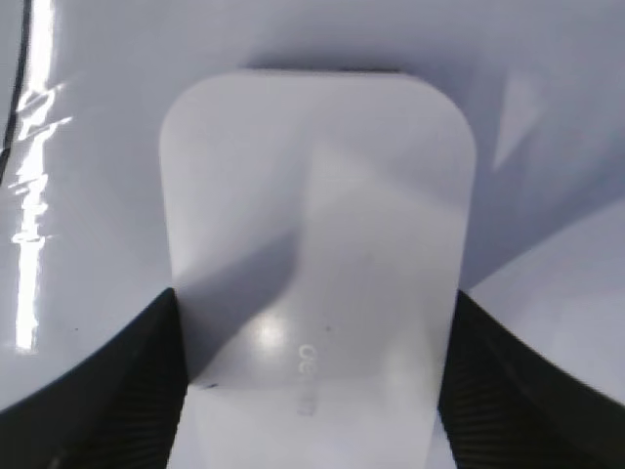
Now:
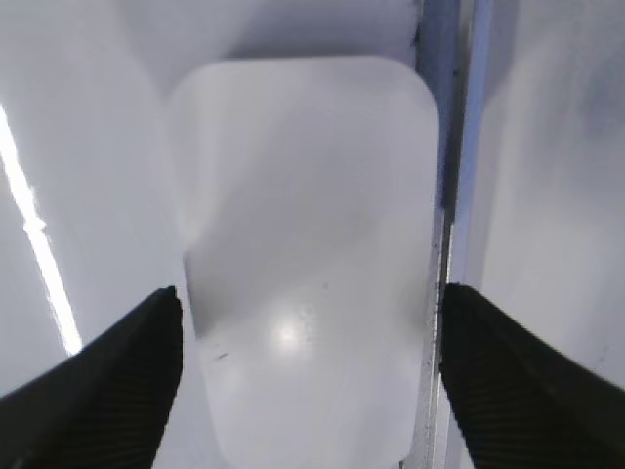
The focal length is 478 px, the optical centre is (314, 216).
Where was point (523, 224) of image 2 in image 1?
out of view
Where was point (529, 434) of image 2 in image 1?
on the gripper
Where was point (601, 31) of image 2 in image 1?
out of view
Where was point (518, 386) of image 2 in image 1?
on the gripper
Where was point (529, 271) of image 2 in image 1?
out of view
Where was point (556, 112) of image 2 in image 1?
out of view
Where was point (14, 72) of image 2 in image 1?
out of view
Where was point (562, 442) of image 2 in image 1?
on the gripper
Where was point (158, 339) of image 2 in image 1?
on the gripper
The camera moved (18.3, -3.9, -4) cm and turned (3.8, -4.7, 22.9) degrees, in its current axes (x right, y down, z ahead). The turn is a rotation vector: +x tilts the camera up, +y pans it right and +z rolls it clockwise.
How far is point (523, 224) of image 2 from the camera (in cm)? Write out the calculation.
Same point in image 1: out of view, so can't triangulate
Estimated depth ≈ 15.9 cm
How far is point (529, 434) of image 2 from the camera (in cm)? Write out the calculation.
Same point in image 1: it moves with the camera, so can't triangulate
Estimated depth ≈ 7.7 cm
